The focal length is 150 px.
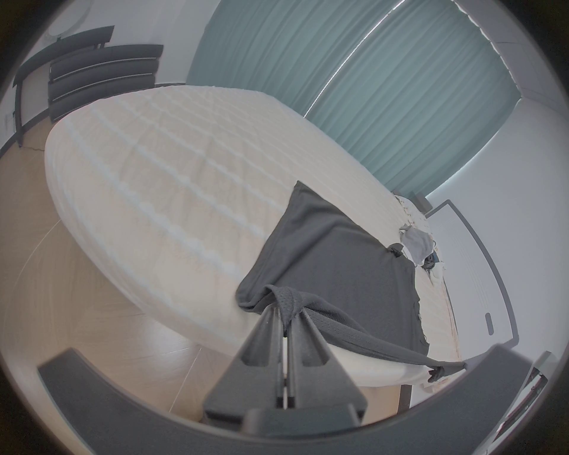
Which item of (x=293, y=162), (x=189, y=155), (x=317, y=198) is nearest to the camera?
(x=189, y=155)

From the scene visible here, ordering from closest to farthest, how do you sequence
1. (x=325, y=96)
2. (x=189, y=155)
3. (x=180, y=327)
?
(x=180, y=327)
(x=189, y=155)
(x=325, y=96)

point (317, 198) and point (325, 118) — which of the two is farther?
point (325, 118)

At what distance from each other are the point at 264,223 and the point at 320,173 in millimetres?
362

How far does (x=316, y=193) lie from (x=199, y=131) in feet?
1.10

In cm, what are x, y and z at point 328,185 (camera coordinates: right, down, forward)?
(15.0, -14.4, 49.9)

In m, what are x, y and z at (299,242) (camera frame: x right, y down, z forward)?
(0.027, 0.026, 0.263)

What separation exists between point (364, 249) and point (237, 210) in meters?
0.33

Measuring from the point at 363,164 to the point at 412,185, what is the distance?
0.71 metres

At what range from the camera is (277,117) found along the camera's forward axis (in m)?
0.72

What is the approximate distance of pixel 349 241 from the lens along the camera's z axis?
35.6 cm

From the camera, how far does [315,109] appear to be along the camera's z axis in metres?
1.33

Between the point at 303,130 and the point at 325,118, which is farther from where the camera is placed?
the point at 325,118

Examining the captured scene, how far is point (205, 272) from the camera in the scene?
16.8cm

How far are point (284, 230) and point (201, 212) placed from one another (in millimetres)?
138

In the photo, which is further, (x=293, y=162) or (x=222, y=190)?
(x=293, y=162)

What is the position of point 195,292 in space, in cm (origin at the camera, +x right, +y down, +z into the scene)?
(-10.2, 7.4, 15.3)

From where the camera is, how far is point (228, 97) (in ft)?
1.87

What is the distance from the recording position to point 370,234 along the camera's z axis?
473 millimetres

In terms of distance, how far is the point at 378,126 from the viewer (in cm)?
124.1

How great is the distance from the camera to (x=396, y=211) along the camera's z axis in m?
0.98

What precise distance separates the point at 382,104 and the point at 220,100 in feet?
5.02

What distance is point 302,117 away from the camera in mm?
1178
